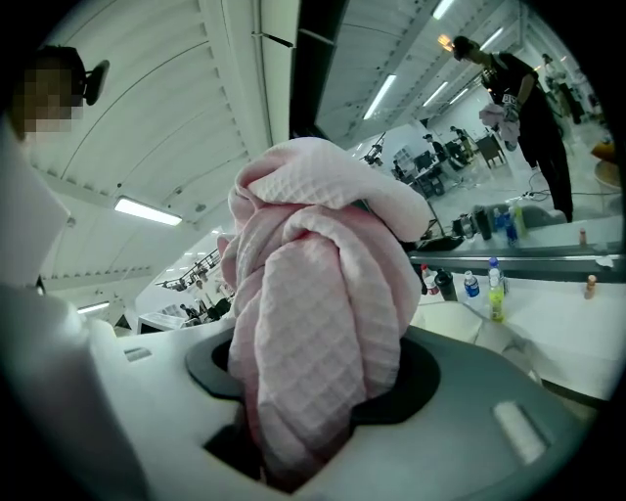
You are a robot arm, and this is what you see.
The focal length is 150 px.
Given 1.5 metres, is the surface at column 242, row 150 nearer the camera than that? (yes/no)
No
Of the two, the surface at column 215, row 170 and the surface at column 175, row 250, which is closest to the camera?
The surface at column 215, row 170
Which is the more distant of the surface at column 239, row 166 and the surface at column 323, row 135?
The surface at column 239, row 166
